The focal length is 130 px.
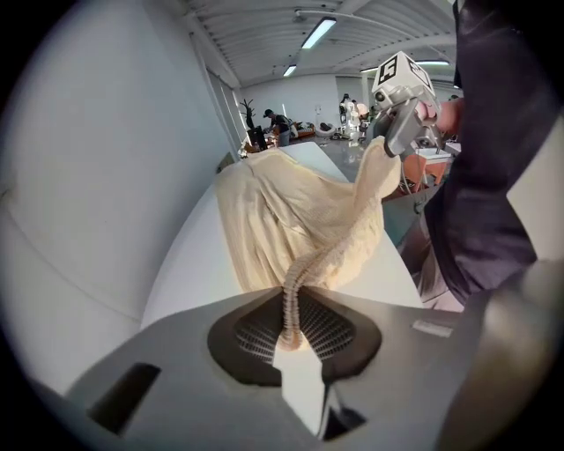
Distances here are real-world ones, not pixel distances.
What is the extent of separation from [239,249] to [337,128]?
221.79 inches

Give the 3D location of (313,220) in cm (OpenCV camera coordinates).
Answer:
(6.0, -0.7, 27.9)

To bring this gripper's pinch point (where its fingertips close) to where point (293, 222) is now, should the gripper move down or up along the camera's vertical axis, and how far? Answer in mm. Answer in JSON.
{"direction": "up", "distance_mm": 57}

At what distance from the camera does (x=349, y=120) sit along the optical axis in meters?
3.830

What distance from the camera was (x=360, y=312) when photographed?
0.062 meters

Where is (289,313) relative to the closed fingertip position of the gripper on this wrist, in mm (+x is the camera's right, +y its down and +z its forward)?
(-4, 24, -7)

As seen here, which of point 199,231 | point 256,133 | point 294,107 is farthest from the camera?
point 294,107

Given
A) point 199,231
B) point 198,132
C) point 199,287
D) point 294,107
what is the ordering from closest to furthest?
point 199,287, point 199,231, point 198,132, point 294,107

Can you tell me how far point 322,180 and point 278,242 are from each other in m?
0.241

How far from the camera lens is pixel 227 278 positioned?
0.245 meters

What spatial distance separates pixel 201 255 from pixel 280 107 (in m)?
5.523

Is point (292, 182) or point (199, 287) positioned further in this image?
point (292, 182)

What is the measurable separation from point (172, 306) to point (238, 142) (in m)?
3.487

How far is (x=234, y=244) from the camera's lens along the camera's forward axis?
0.969 ft

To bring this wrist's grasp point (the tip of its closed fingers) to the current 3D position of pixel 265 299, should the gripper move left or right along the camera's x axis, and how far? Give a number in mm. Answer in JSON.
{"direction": "left", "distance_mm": 22}

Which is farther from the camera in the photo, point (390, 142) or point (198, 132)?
point (198, 132)

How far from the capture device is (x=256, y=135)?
276.3 centimetres

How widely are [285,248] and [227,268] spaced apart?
134 mm

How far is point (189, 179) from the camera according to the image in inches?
24.31

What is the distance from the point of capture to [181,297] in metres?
0.237

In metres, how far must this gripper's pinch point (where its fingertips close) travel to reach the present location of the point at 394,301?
0.172

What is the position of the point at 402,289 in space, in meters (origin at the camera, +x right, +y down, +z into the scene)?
(0.184, 0.103, 0.156)

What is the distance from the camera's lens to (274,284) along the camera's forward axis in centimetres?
20.4

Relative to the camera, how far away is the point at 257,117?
3.909 metres

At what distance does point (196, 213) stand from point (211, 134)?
3.391 ft

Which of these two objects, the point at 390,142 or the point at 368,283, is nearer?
the point at 390,142

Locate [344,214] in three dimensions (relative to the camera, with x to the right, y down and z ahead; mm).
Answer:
(132, -21, 282)
